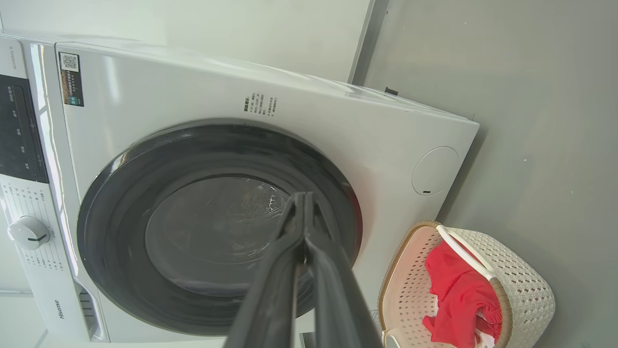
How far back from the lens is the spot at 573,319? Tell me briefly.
The spot at 573,319 sits 32.4cm from the camera.
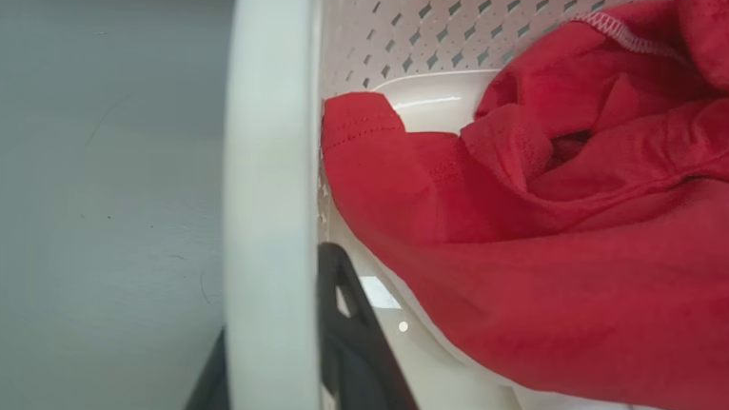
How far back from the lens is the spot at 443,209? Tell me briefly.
The spot at 443,209 sits 17.8cm from the camera.
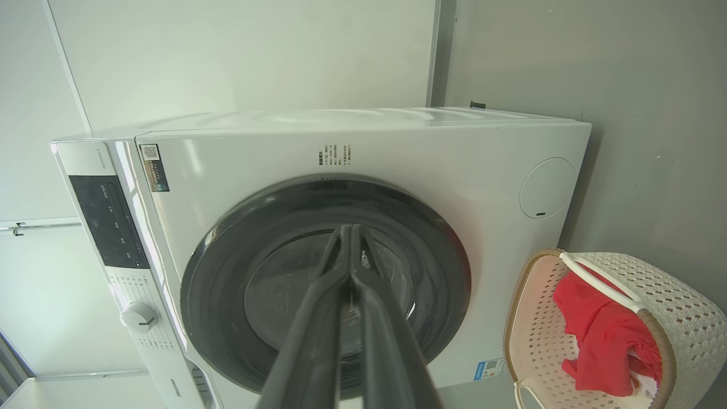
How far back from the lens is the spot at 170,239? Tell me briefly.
The spot at 170,239 sits 41.7cm from the camera.
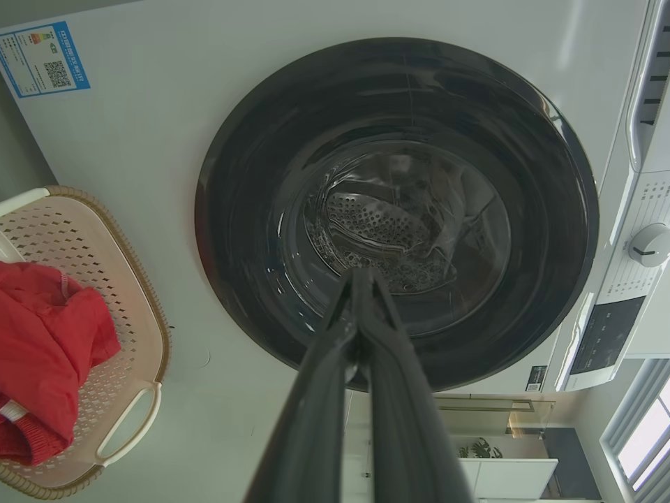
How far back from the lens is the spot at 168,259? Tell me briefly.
The spot at 168,259 sits 49.5cm from the camera.
